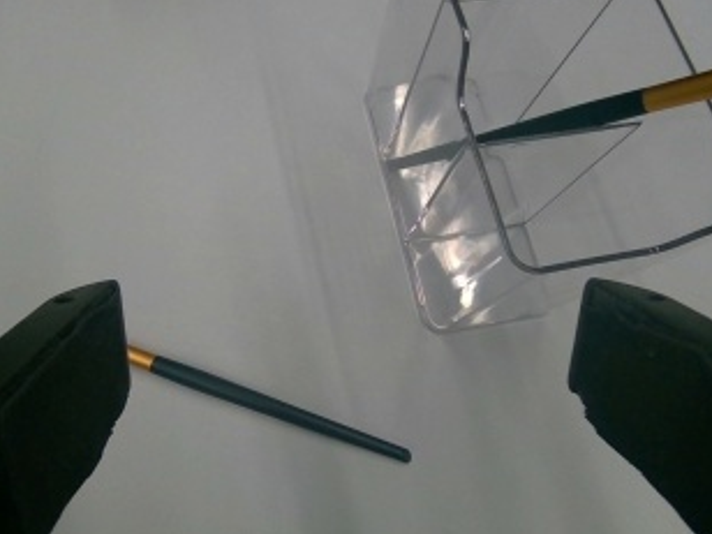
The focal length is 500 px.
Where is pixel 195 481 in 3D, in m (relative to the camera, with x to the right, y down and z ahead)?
(-0.062, 0.083, 0.187)

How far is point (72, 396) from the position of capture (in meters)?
0.063

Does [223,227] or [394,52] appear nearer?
[394,52]

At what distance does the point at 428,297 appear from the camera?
22.3cm

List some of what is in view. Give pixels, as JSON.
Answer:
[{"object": "clear plastic holder", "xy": [553, 153]}]

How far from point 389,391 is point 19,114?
214 millimetres

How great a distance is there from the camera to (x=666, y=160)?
0.160 meters

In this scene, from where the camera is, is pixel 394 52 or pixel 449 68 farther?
pixel 394 52

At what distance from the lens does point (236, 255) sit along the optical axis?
0.715 feet

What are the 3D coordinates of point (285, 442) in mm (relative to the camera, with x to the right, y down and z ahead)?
(-28, 70, 197)

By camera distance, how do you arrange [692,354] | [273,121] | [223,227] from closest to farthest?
1. [692,354]
2. [223,227]
3. [273,121]

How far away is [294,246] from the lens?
0.734ft

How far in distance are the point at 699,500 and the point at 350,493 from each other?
0.147 meters

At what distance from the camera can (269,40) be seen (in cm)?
25.6

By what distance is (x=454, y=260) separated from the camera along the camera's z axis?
173 millimetres

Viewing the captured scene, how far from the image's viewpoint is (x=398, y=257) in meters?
0.229

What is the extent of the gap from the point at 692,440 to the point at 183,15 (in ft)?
0.901

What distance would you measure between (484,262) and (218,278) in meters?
0.115
